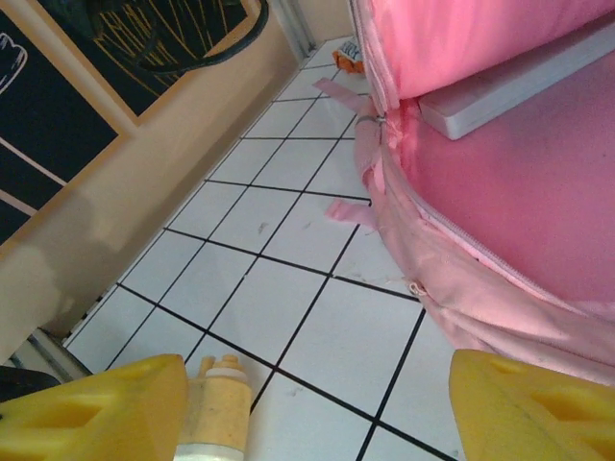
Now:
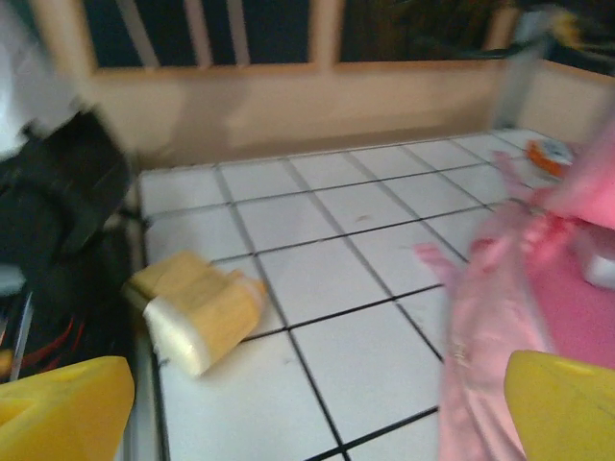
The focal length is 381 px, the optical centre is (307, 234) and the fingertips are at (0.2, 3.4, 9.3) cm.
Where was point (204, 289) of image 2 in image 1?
[190, 410]
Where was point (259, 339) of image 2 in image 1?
[261, 397]
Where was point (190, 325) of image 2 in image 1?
[203, 444]
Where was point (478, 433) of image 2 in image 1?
[467, 332]
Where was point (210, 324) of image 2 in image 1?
[217, 428]
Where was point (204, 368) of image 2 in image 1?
out of view
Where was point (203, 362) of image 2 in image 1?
[235, 458]
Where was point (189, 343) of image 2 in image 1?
[213, 456]
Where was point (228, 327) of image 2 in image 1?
[231, 417]
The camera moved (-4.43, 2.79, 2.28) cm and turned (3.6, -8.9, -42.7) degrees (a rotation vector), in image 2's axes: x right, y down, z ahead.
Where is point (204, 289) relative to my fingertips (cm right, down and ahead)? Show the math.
In image 1: (190, 410)
Lens distortion: small
With the camera's turn undone = (190, 410) rotated by (-3.6, 8.9, 42.7) degrees = (153, 324)
Parallax in x = 153 − 204 = -51 px
Pixels from centre = 153 − 307 = -154 px
Depth = (focal length × move right − pixels from centre × move ahead) ÷ parallax = (381 × (-4.43) − (-154) × 2.28) ÷ (-51) = (-1687.83 − (-351.12)) ÷ (-51) = -1336.71 ÷ (-51) = 26.2 cm
Right of the camera = (x − centre x) × depth ÷ focal length = (204 − 307) × 26.2 ÷ 381 = -7.1 cm
Down from the camera = (y − centre y) × depth ÷ focal length = (289 − 234) × 26.2 ÷ 381 = 3.8 cm
Offset = (right, down, depth) − fingertips = (-7.1, 3.8, 26.2) − (0.2, 3.4, 9.3) = (-7.3, 0.4, 16.9) cm
Would closing now pinch that exact spot? no
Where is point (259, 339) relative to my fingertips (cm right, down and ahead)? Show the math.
In image 1: (261, 397)
Lens distortion: small
With the camera's turn undone = (261, 397) rotated by (-3.6, 8.9, 42.7) degrees = (209, 365)
Parallax in x = 209 − 259 = -50 px
Pixels from centre = 209 − 307 = -98 px
Depth = (focal length × move right − pixels from centre × move ahead) ÷ parallax = (381 × (-4.43) − (-98) × 2.28) ÷ (-50) = (-1687.83 − (-223.44)) ÷ (-50) = -1464.39 ÷ (-50) = 29.3 cm
Right of the camera = (x − centre x) × depth ÷ focal length = (259 − 307) × 29.3 ÷ 381 = -3.7 cm
Down from the camera = (y − centre y) × depth ÷ focal length = (339 − 234) × 29.3 ÷ 381 = 8.1 cm
Offset = (right, down, depth) − fingertips = (-3.7, 8.1, 29.3) − (0.2, 3.4, 9.3) = (-3.9, 4.7, 20.0) cm
Would closing now pinch that exact spot? no
